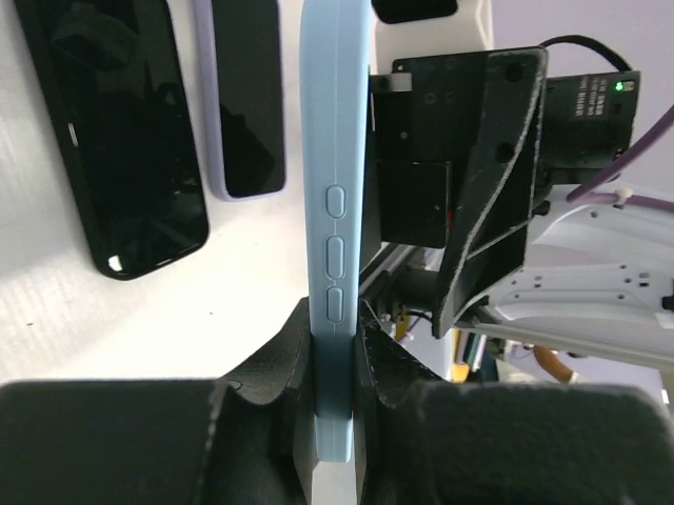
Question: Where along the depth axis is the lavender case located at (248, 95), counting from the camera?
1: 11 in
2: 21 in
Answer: 1

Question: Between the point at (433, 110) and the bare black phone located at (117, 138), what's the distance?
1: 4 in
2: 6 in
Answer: 2

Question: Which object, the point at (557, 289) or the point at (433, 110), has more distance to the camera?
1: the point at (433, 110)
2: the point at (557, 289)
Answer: 2

